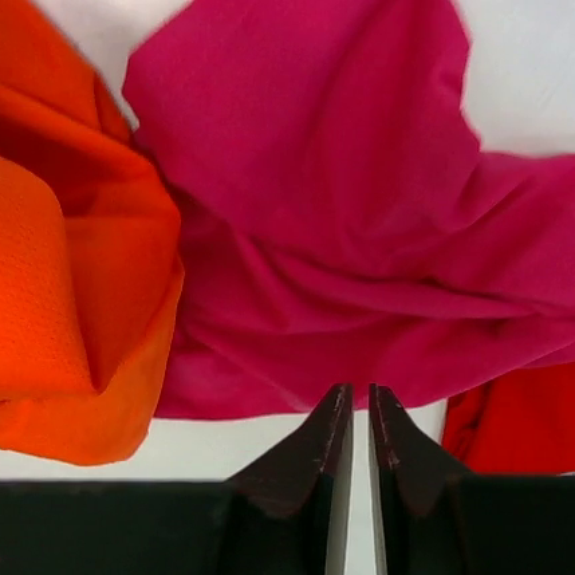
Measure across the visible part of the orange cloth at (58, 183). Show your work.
Physical size: about 14.7 cm
Edge pixels: (58, 32), (58, 459)
Size in pixels = 459 - 32 = 427 px
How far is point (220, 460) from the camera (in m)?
0.30
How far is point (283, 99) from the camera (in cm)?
21.3
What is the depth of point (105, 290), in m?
0.16
